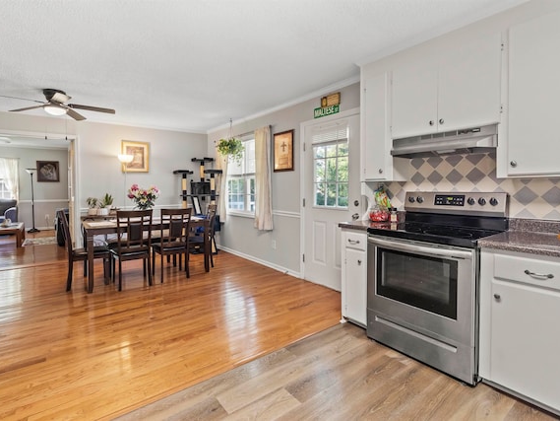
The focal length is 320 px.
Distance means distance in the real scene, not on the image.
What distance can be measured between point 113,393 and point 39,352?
0.92 m

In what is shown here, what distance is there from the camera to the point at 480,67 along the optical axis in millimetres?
2179

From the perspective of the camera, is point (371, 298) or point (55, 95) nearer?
point (371, 298)

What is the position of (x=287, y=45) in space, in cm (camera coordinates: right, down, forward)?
(6, -139, 266)

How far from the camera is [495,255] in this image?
1868mm

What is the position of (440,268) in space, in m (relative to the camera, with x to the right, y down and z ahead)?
(1.04, 0.38, 2.07)

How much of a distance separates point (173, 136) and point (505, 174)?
18.0 ft

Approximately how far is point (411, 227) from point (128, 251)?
10.3 feet

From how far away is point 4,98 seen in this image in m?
4.00

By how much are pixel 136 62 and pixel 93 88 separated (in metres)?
1.11

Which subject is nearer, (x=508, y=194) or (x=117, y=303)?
(x=508, y=194)

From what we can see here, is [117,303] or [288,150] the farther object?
[288,150]

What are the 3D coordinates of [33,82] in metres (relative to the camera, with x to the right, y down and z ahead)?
(-2.74, -1.42, 3.44)

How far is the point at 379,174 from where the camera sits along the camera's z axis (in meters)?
2.79

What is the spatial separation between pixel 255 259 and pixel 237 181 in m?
1.44

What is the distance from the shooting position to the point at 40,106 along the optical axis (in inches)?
136

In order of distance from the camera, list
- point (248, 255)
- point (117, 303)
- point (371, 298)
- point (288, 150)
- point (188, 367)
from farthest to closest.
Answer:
point (248, 255) → point (288, 150) → point (117, 303) → point (371, 298) → point (188, 367)

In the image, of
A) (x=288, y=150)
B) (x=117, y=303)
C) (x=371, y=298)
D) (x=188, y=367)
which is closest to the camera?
(x=188, y=367)

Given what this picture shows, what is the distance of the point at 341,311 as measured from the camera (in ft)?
9.99

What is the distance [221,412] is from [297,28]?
2586mm

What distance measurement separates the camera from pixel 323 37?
2531 mm

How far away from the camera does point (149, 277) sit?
384 centimetres

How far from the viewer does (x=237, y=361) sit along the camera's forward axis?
219cm
